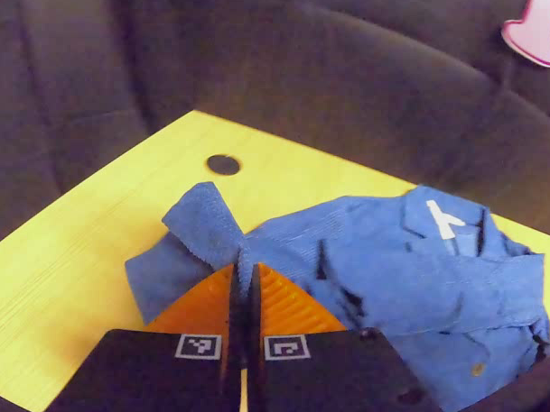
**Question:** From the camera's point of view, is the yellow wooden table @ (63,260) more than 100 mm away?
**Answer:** yes

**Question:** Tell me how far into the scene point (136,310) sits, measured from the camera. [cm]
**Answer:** 23.9 cm

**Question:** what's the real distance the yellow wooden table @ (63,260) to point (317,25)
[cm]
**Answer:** 47.3 cm

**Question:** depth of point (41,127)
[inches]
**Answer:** 17.3 in

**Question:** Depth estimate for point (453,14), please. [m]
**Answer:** 0.244 m

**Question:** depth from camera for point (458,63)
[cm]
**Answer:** 29.7 cm

